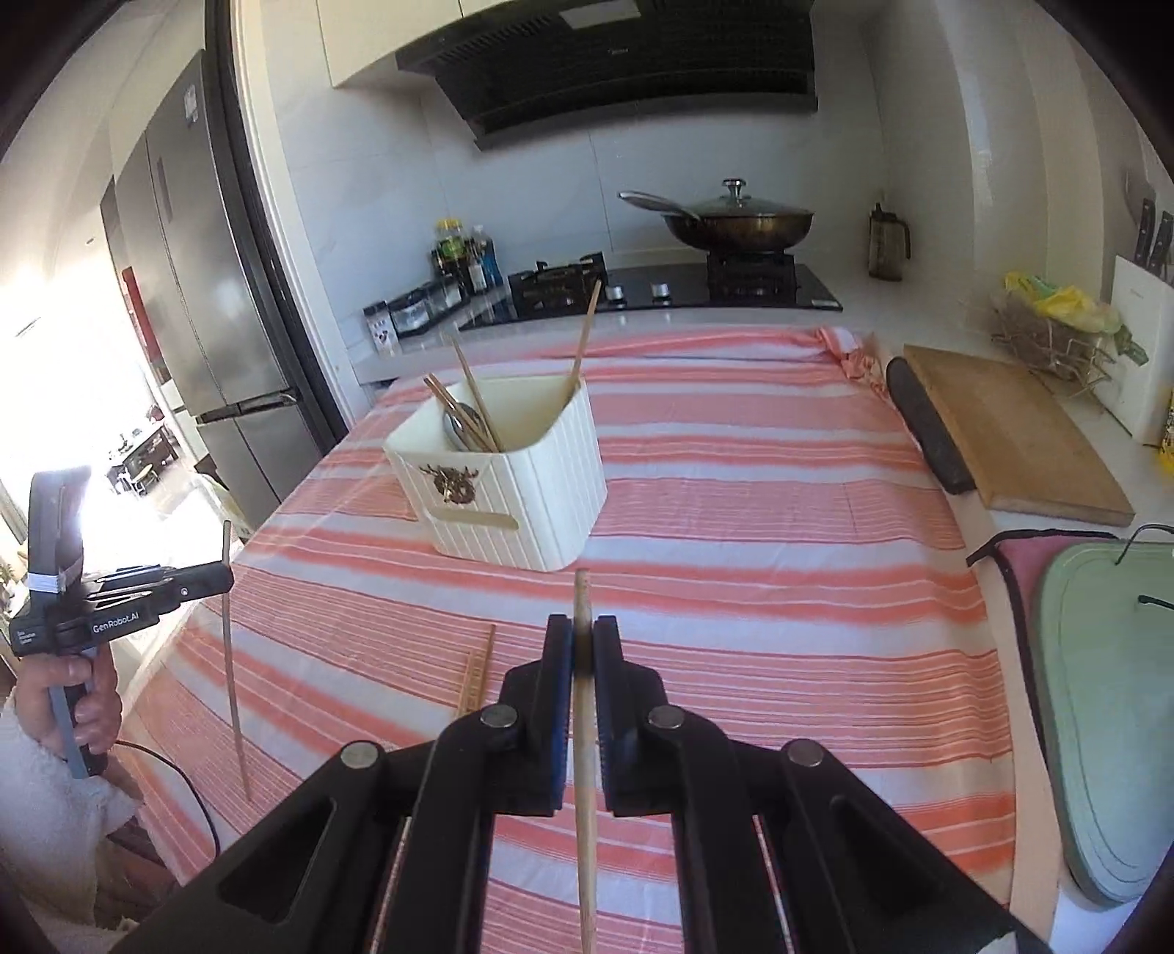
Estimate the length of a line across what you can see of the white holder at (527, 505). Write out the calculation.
True size ≈ 17.6 cm
Edges: (407, 495), (600, 459)
Apparent size = sqrt((600 - 407)^2 + (495 - 459)^2) = 196 px
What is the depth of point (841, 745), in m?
0.216
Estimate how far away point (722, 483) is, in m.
0.424
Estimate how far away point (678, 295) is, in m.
0.767
